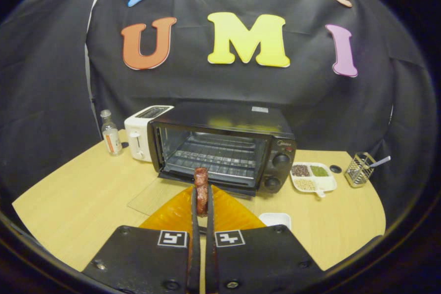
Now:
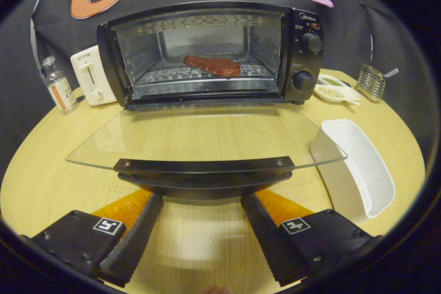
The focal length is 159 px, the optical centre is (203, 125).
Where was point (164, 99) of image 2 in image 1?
[183, 177]
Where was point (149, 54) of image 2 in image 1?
[181, 137]
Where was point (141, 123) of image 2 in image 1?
[165, 185]
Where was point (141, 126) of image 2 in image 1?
[165, 187]
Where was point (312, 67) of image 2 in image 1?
[280, 176]
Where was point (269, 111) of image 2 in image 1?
[244, 197]
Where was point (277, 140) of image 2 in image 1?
hidden
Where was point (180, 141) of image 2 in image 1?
hidden
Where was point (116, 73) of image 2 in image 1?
[156, 152]
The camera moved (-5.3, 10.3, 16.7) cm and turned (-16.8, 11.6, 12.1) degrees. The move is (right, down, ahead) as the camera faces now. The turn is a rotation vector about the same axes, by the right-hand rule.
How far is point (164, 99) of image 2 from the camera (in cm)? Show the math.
In image 1: (183, 177)
Lens distortion: too large to triangulate
Depth by eye ≈ 25.3 cm
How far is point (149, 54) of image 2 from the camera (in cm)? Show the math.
In image 1: (181, 137)
Lens distortion: too large to triangulate
Depth by eye ≈ 30.9 cm
